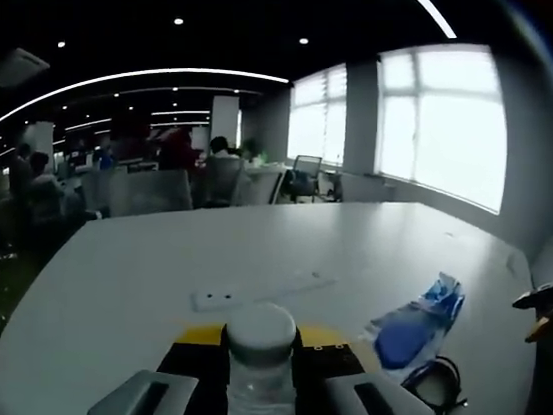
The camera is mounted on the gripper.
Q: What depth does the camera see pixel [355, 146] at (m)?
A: 3.081 m
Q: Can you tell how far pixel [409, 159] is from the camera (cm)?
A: 231.0 cm
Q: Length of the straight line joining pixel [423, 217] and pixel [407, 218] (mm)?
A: 138 mm
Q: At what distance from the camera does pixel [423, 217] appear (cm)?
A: 87.1 cm
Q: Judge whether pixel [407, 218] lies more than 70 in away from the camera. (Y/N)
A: N
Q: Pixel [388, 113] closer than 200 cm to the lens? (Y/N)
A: N
